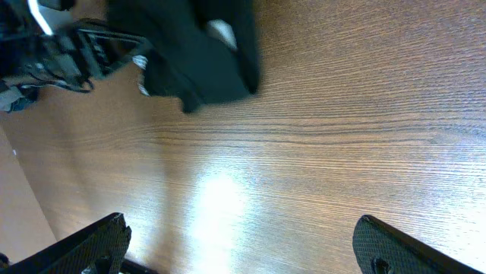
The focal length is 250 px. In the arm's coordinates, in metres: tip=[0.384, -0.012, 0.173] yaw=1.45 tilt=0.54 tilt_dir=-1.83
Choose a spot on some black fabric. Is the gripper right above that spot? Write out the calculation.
Black fabric: pixel (198, 72)
Where the gripper would land: (335, 116)
Offset right in the picture ≈ -0.158 m
Offset up in the picture ≈ 0.034 m
Picture right, in the arm's axes = (cos(yaw), sin(yaw)) = (cos(1.45), sin(1.45)) = (0.121, 0.993)
Picture up, in the arm's axes = (-sin(yaw), cos(yaw)) = (-0.993, 0.121)
Move = offset right × picture right + offset up × picture up = -0.158 × (0.121, 0.993) + 0.034 × (-0.993, 0.121) = (-0.053, -0.153) m
Goal = tip + move = (0.384, -0.012) + (-0.053, -0.153) = (0.331, -0.165) m
Length of the move = √((-0.053)² + (-0.153)²) = 0.162 m
Lined up (within 0.02 m)? 0.162 ≥ 0.02, so no
